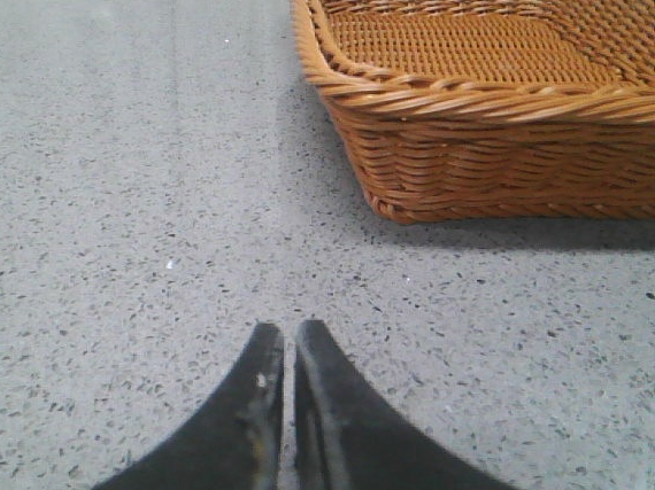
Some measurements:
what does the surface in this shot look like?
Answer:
It's a smooth grey surface with dark and light speckles.
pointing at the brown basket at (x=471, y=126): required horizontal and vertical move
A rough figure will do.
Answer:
For a straight-on approach to the brown basket at (x=471, y=126), shift the end effector 6 cm to the right and 4 cm up.
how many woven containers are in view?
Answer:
There is one woven container in view.
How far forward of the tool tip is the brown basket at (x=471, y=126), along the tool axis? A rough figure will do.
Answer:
In the pointing direction, the distance still to close between the jaws and the brown basket at (x=471, y=126) is 9 cm.
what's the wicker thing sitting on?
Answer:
a grey speckled surface
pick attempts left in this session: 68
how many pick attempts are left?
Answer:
There are 68 pick attempts left.
